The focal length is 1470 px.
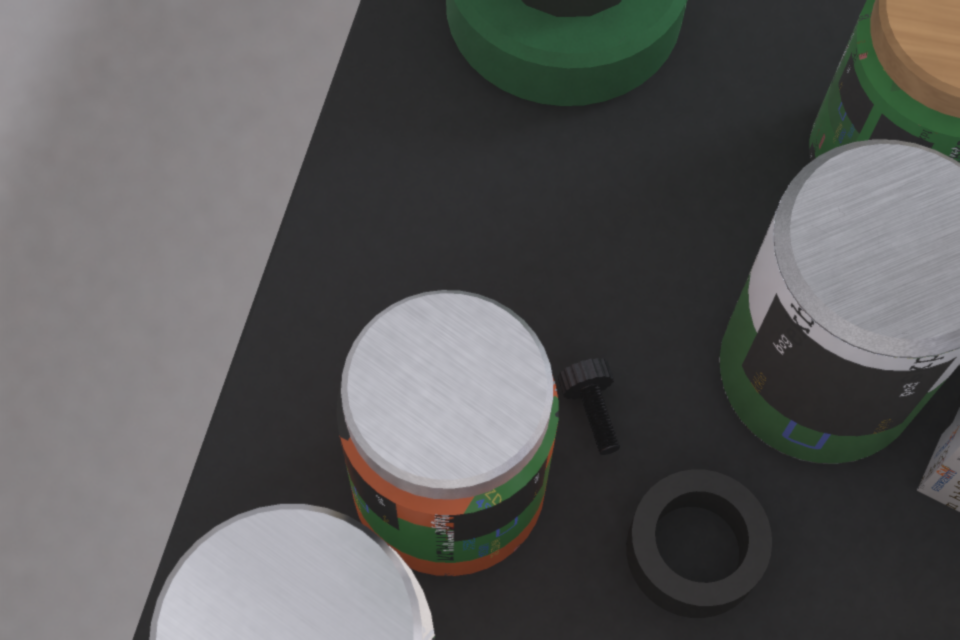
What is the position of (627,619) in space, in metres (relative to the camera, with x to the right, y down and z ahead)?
(0.051, 0.103, 0.506)

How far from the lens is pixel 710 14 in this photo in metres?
0.607

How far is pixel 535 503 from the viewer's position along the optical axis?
0.480 m

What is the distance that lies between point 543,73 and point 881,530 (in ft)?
0.693

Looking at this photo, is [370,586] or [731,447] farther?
[731,447]

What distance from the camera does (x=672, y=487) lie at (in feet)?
1.659

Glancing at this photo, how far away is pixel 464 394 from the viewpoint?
43.0cm

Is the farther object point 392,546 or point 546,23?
point 546,23

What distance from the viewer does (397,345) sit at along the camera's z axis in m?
0.436

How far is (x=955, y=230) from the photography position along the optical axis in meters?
0.445

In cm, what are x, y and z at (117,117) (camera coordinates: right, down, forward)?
(-21.1, -11.8, 85.4)

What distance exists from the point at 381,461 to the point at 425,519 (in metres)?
0.031

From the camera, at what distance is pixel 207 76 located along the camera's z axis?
1000mm

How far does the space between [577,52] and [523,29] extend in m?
0.023

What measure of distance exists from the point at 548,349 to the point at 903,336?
0.152m

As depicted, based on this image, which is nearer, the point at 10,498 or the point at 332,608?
the point at 332,608

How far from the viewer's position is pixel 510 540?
1.608 ft
